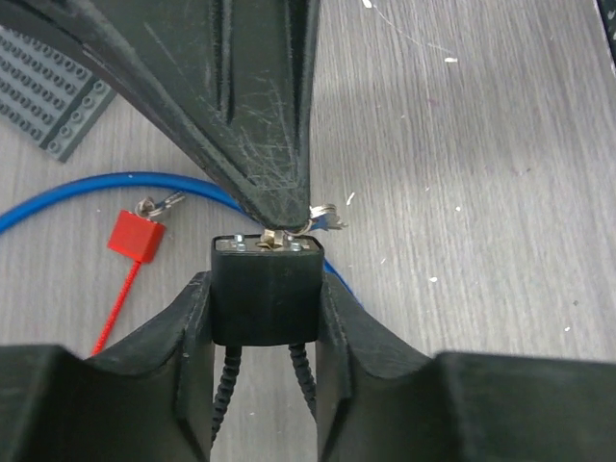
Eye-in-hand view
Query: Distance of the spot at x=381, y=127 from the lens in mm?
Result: 304 millimeters
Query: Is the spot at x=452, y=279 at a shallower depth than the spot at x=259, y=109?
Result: no
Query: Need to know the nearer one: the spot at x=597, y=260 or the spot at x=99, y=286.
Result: the spot at x=597, y=260
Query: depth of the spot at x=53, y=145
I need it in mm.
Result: 338 millimeters
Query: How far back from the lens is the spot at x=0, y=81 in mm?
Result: 353 millimeters
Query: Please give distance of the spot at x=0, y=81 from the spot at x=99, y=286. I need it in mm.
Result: 219 millimeters
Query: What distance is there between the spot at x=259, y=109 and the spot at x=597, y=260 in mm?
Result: 243 millimeters
